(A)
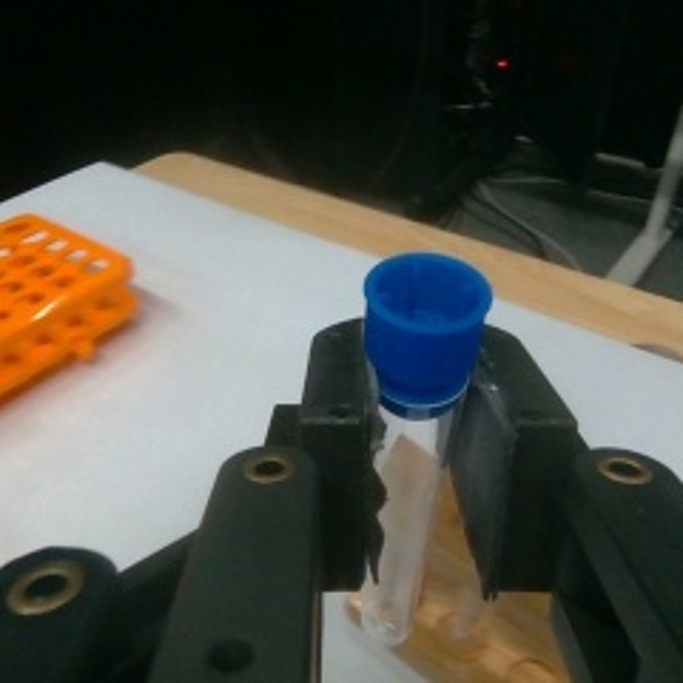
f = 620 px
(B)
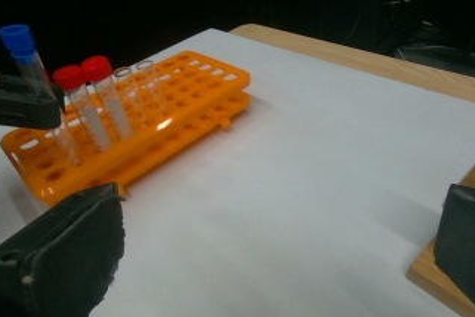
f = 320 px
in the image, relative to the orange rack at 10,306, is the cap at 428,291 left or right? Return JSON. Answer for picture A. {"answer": "right"}
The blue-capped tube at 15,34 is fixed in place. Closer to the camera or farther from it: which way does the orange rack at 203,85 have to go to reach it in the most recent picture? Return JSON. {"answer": "closer"}
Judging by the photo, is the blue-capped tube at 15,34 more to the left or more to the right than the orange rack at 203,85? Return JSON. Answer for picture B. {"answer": "left"}
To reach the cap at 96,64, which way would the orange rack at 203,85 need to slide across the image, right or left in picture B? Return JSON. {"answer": "left"}
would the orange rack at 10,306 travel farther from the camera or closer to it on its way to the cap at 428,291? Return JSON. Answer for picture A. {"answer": "closer"}
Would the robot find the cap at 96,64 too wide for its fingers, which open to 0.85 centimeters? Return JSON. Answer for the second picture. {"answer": true}
